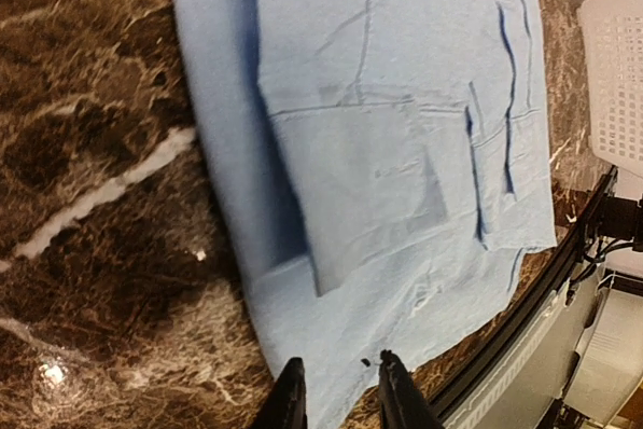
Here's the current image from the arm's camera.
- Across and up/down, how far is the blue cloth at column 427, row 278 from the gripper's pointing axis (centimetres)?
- Right: 4.4 centimetres; down: 3.5 centimetres.
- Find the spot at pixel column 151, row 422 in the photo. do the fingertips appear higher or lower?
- Higher.
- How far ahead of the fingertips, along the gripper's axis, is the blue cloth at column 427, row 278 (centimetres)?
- 8.1 centimetres.
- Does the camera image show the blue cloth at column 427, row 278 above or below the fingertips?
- Above.
